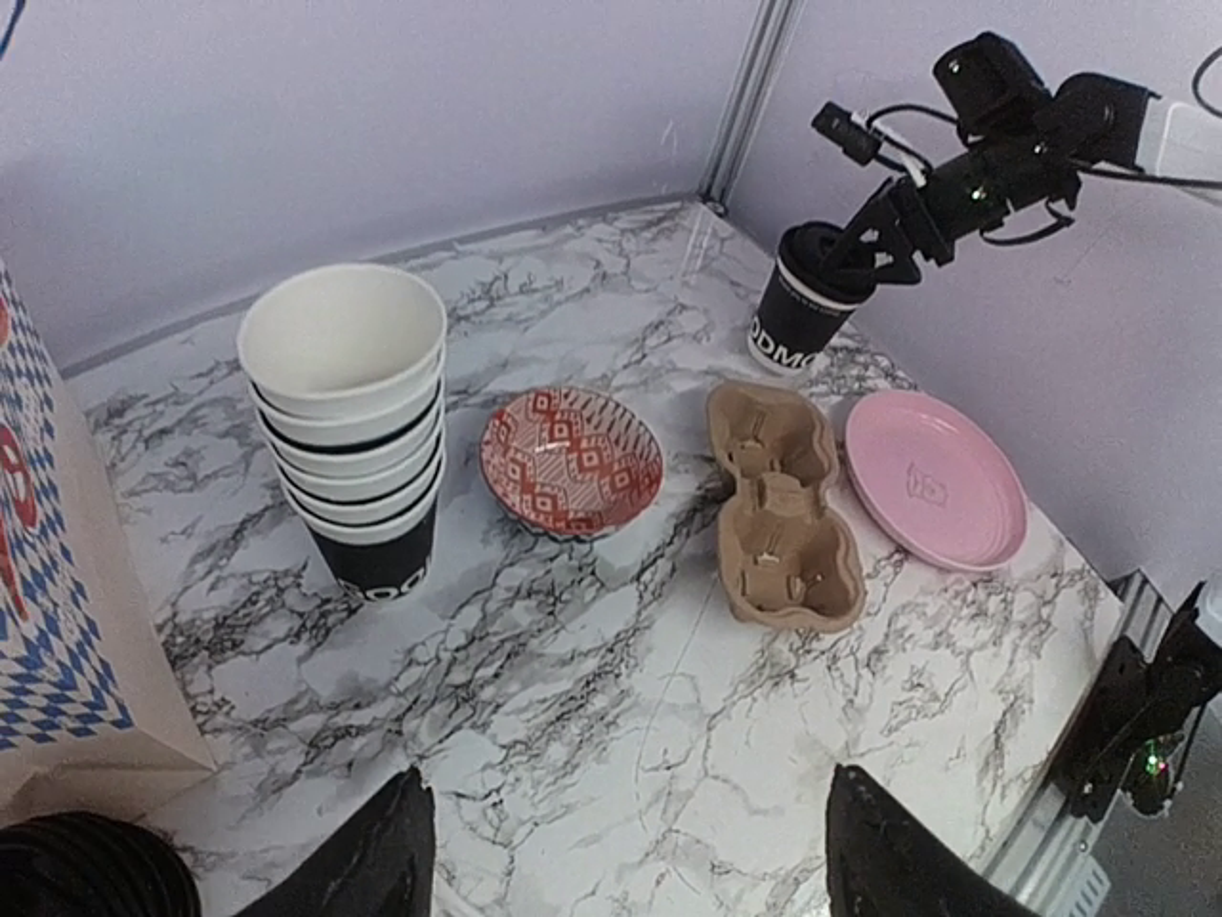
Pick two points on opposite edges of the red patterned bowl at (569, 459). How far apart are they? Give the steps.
True size ~ 11.7 cm
Edge pixels: (482, 463), (661, 463)
Size in the image = 661 - 482 = 179 px
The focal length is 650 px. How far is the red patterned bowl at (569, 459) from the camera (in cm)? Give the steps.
Depth = focal length * true size / size in the image = 650 * 11.7 / 179 = 42.5 cm
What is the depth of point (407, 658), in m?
0.360
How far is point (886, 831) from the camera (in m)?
0.070
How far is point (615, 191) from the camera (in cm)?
74.9
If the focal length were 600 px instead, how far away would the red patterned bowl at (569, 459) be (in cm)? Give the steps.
Depth = focal length * true size / size in the image = 600 * 11.7 / 179 = 39.2 cm
